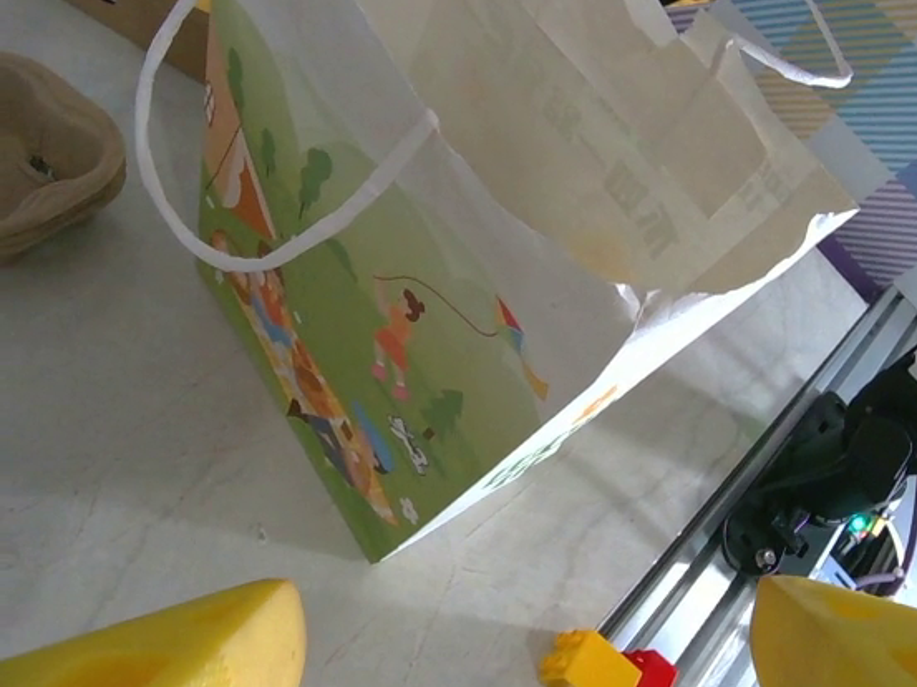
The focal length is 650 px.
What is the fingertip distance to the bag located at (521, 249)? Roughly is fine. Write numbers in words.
Ninety-two millimetres
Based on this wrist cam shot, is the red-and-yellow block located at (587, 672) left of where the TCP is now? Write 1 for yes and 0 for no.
0
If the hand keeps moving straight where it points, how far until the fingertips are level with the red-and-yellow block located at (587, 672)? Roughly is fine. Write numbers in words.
One hundred seventy-one millimetres
